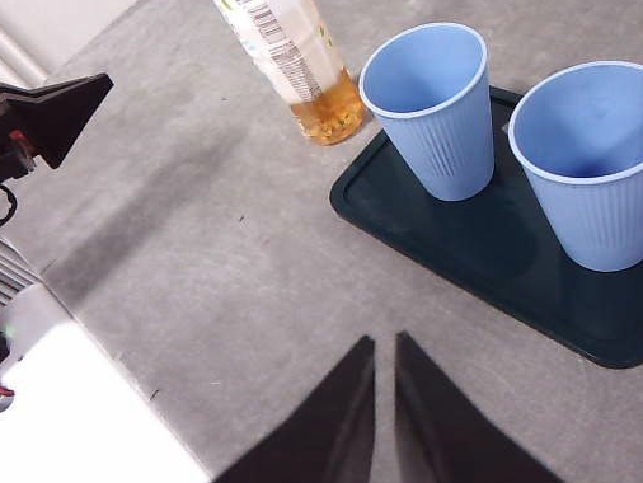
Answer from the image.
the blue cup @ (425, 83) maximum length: 11.9 cm
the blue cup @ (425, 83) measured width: 7.6 cm
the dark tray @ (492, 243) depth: 39.5 cm
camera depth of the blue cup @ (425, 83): 40.6 cm
